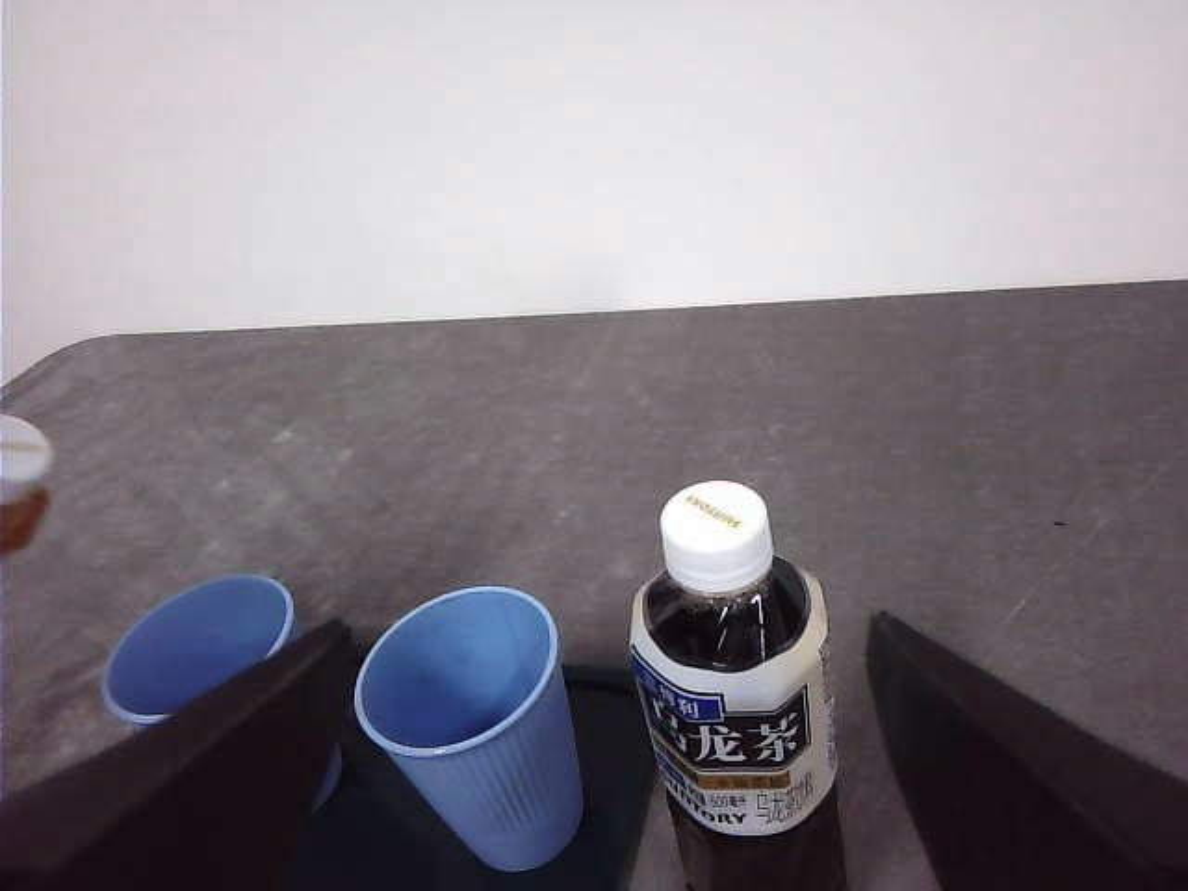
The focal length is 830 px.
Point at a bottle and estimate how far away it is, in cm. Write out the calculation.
Location: (728, 626)
Edge pixels: (641, 695), (828, 682)
Apparent size = √((828 − 641)² + (695 − 682)²) = 187 px
Physical size ≈ 5.5 cm
Distance = focal length × physical size ÷ apparent size = 830 × 5.5 ÷ 187 = 24.4 cm
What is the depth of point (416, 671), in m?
0.367
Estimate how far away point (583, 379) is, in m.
0.703
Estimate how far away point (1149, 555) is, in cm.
45.2
